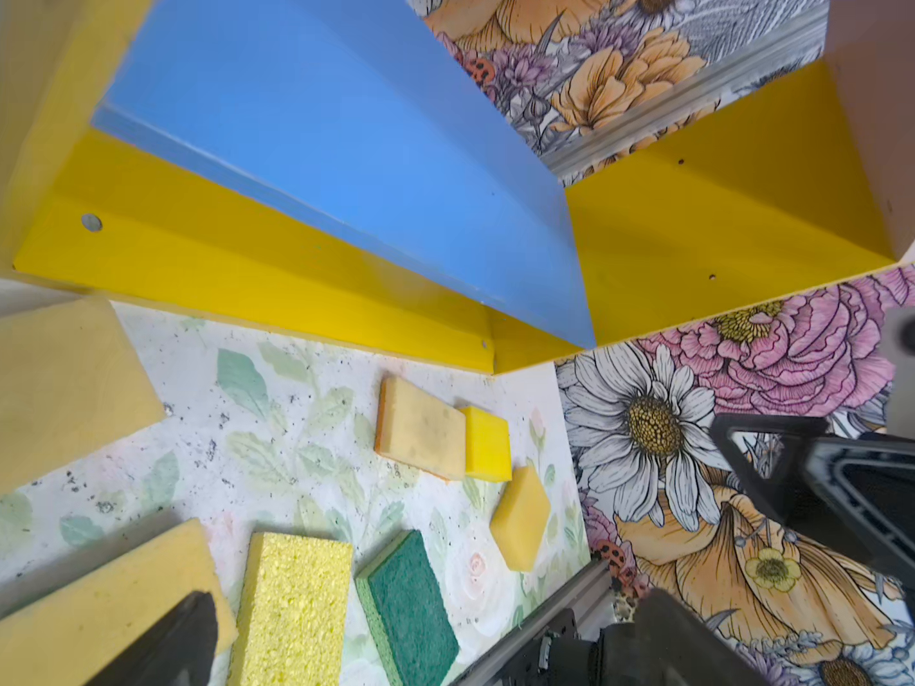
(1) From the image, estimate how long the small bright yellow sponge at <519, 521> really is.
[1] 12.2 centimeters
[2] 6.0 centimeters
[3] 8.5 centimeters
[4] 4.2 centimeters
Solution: 1
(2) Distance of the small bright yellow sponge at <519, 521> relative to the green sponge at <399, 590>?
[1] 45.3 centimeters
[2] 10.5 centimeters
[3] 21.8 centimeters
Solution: 3
